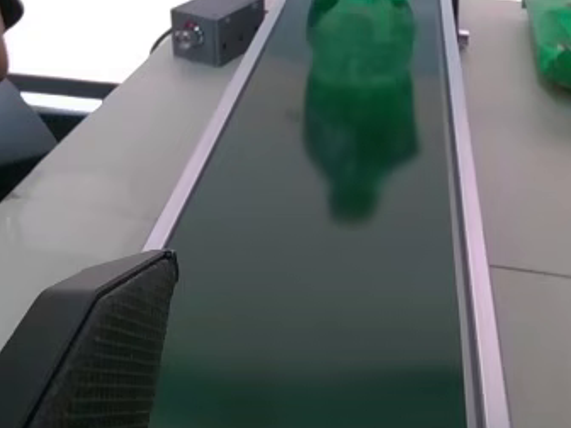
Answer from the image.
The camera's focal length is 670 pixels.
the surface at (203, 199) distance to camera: 21 centimeters
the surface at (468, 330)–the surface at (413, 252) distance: 3 centimeters
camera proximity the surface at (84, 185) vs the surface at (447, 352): the surface at (447, 352)
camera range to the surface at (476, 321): 17 centimeters
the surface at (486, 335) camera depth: 16 centimeters
